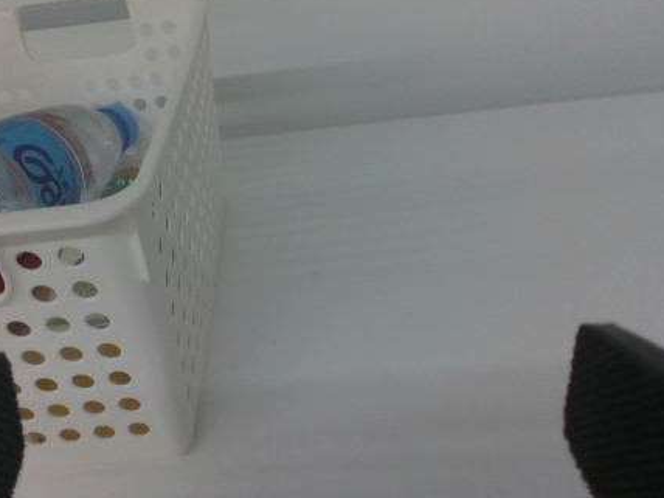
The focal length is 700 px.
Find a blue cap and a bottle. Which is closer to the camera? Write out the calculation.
Blue cap: pixel (120, 117), depth: about 46.3 cm
Bottle: pixel (38, 162), depth: about 35.1 cm
Depths: 35.1 < 46.3
Closer: bottle
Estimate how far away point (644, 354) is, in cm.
9.7
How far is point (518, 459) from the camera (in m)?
0.300
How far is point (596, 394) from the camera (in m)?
0.090
